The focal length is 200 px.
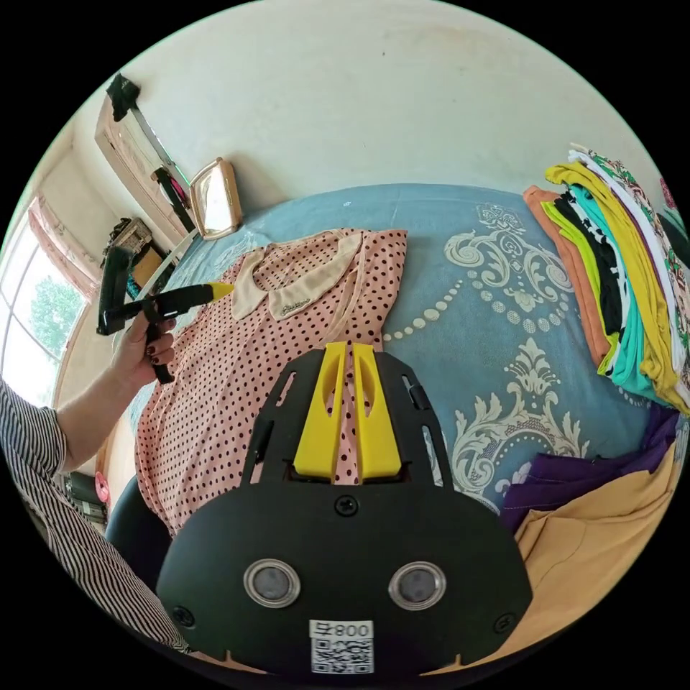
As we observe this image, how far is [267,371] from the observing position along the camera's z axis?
0.841ft

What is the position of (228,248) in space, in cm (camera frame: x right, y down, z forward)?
(-40.9, -35.9, 57.0)

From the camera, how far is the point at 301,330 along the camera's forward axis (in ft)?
0.90

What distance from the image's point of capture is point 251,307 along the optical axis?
336 mm

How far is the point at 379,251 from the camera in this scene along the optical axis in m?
0.28

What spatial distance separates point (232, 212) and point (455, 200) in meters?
0.74

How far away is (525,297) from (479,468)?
0.688 ft

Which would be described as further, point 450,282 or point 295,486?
point 450,282

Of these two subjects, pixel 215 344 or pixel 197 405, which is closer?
pixel 197 405

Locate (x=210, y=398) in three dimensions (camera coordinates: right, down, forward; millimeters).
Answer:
(-214, 71, 271)

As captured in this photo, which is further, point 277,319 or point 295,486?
point 277,319

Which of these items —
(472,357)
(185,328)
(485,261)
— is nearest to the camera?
(472,357)

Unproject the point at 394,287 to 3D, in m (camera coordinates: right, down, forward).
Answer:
(0.061, -0.085, 0.250)

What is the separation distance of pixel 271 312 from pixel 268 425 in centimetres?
27.2

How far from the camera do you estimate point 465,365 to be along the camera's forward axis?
18.4cm

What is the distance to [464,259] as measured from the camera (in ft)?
0.81

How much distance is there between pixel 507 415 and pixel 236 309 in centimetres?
43.9

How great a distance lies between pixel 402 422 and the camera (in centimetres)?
7.3

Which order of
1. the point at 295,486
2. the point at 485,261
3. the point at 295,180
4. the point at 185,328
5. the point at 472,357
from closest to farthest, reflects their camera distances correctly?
1. the point at 295,486
2. the point at 472,357
3. the point at 485,261
4. the point at 185,328
5. the point at 295,180

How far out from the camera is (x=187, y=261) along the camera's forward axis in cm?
71.1

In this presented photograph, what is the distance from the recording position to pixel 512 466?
0.12 meters

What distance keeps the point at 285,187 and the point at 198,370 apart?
66.8 centimetres

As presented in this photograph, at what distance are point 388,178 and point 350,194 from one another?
124mm
